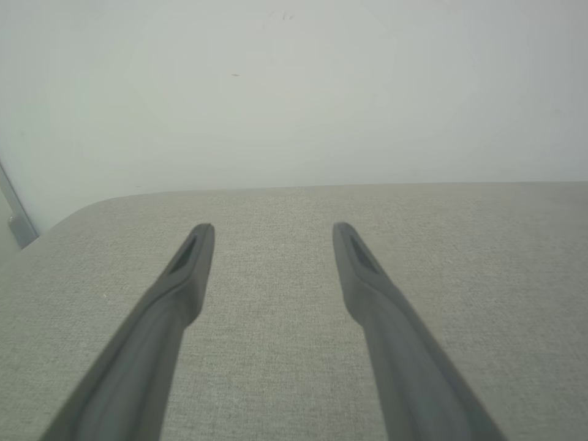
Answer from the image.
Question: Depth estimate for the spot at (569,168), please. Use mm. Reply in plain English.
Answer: About 647 mm from the camera.

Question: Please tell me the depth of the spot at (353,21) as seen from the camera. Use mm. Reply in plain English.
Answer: Looks like 521 mm.

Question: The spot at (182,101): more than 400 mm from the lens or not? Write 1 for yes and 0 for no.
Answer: 1

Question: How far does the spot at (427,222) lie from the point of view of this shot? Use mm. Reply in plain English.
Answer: 362 mm, roughly.

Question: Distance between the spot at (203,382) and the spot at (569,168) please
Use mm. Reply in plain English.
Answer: Around 829 mm.

